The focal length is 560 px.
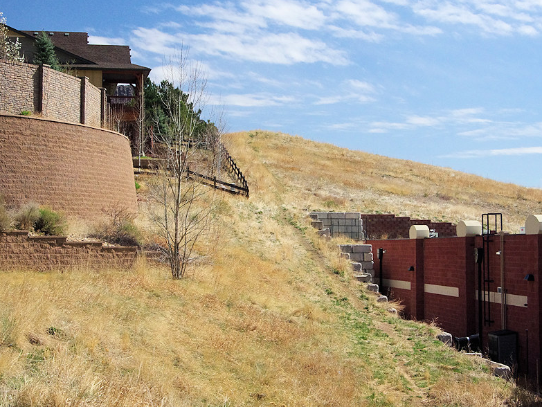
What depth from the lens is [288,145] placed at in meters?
56.1

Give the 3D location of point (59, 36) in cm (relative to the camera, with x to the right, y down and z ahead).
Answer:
(-1405, -1109, 3698)

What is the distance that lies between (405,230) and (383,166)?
82.0 ft

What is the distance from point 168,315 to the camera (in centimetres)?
1276

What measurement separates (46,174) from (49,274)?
4685mm

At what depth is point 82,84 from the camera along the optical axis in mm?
23001

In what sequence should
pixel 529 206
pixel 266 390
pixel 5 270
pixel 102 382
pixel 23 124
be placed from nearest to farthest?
pixel 102 382 → pixel 266 390 → pixel 5 270 → pixel 23 124 → pixel 529 206

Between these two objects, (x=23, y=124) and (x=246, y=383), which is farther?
(x=23, y=124)

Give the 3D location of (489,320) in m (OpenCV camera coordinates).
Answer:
(6.59, 3.53, 17.19)

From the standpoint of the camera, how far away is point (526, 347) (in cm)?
1533

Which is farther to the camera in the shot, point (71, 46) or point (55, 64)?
point (71, 46)

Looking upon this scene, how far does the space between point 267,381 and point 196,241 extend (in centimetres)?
1067

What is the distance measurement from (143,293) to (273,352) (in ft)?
12.5

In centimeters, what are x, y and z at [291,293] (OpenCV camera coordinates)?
(68, 295, 1852)

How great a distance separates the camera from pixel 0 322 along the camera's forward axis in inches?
341

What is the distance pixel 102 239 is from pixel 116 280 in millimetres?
3407

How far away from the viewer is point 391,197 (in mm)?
39476

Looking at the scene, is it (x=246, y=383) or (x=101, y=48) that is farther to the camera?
(x=101, y=48)

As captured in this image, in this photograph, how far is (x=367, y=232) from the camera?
95.1 feet

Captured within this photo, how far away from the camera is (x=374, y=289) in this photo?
22092 millimetres

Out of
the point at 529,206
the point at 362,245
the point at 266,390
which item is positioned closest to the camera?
the point at 266,390

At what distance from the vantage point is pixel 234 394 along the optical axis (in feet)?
31.4

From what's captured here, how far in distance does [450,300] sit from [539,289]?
179 inches
